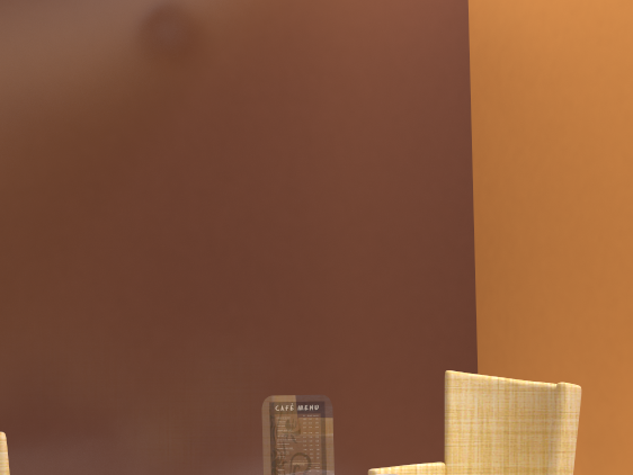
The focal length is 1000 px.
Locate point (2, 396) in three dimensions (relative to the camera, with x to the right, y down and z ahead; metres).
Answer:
(-1.25, 0.63, 3.86)

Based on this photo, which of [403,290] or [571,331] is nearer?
[571,331]

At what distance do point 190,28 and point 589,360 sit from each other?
7.22ft

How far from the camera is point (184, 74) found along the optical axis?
14.3 feet

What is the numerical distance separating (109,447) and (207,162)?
1.30m

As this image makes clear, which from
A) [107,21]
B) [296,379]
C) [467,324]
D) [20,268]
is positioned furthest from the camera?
[467,324]

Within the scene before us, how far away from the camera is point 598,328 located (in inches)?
164

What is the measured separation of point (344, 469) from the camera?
4.59 m

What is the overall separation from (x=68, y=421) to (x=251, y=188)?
4.29 feet

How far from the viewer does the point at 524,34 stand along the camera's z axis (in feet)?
15.2

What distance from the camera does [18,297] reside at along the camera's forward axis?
3927 millimetres

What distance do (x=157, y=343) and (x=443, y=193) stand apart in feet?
5.28

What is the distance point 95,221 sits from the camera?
4.12 m

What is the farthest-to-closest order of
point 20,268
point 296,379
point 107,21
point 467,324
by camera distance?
point 467,324 → point 296,379 → point 107,21 → point 20,268

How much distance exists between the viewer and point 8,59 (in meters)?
3.98

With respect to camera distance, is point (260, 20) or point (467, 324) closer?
point (260, 20)

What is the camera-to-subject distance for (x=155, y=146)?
428cm

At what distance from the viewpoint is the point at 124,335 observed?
4.15 meters

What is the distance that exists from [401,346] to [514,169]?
0.96 m

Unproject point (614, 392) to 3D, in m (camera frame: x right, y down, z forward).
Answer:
(1.18, 0.62, 4.08)

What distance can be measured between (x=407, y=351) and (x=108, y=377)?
1.46m

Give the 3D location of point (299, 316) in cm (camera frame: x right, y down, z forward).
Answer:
(-8, 36, 454)

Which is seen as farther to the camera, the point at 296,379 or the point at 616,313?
the point at 296,379
